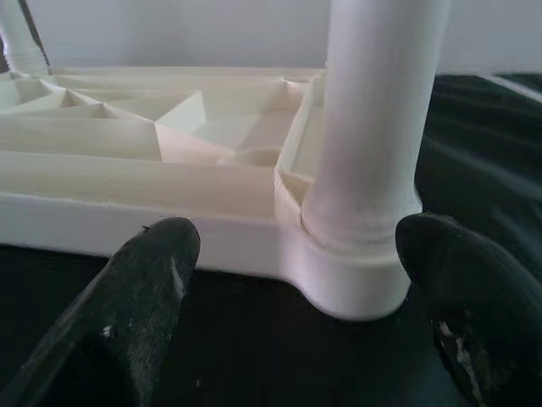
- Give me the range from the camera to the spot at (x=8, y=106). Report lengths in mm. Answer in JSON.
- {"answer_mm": 406}
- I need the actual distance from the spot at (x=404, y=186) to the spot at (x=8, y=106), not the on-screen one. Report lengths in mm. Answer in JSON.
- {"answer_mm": 469}
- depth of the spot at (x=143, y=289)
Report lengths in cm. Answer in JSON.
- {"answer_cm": 6.5}
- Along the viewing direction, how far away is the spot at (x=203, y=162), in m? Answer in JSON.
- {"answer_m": 0.231}
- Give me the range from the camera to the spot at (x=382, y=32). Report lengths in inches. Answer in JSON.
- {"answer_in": 4.0}
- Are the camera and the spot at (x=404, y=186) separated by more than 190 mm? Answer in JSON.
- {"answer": false}
